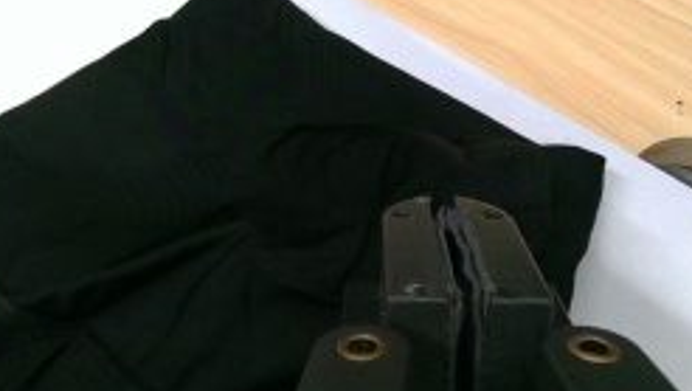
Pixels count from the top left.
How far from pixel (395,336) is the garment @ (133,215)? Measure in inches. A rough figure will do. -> approx. 4 inches
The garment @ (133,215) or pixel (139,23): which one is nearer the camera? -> the garment @ (133,215)
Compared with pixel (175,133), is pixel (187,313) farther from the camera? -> no
